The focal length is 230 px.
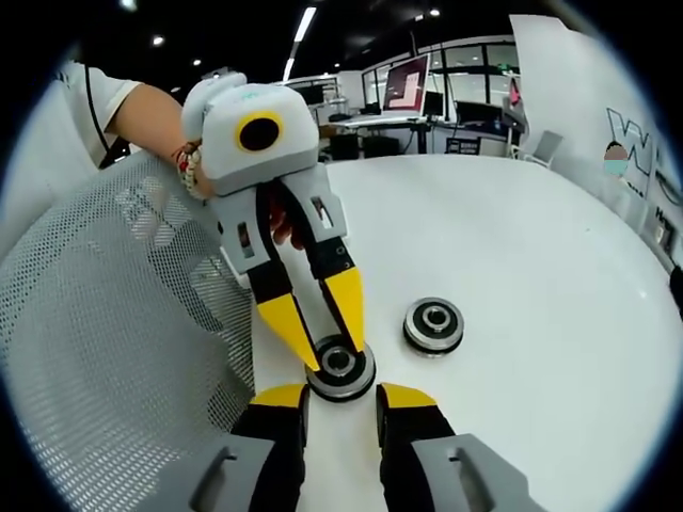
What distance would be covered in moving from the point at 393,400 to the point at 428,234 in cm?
21.0

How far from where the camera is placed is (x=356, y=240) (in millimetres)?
252

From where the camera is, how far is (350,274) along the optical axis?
0.131 m

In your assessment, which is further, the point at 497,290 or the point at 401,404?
the point at 497,290

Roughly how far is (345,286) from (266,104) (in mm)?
114

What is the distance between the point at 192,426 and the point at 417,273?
225 mm

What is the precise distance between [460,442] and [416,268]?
0.575 feet

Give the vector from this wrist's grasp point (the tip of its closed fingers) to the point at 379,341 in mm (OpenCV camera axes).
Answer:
(21, -12, 29)

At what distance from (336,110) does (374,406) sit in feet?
14.691

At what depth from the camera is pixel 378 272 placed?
0.684 feet

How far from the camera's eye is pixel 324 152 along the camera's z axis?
3088 mm

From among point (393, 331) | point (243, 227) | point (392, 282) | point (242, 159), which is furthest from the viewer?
point (392, 282)

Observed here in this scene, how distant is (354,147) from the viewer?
2833 mm

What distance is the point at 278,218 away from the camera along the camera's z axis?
0.185 metres

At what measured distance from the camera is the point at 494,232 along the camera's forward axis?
0.248 meters

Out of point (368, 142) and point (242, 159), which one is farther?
point (368, 142)

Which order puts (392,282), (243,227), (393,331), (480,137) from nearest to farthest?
(243,227) → (393,331) → (392,282) → (480,137)

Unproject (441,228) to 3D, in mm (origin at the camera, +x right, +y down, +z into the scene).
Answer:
(121, -54, 258)

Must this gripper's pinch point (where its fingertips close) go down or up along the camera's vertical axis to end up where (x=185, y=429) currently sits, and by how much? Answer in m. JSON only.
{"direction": "down", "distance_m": 0.042}

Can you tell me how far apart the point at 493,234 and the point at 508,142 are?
2179 mm

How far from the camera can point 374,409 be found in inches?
4.62

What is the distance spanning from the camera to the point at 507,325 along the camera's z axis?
0.146m

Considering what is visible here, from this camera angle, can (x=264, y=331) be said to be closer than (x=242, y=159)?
No

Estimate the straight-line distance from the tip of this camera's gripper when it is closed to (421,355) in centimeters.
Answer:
5.2

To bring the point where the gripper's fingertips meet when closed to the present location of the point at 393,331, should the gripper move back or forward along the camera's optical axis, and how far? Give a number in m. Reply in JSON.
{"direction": "forward", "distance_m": 0.034}

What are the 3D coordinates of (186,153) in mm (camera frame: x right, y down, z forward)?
(-144, -109, 147)

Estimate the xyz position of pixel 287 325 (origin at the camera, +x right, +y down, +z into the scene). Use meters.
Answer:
(-0.031, 0.029, 0.118)
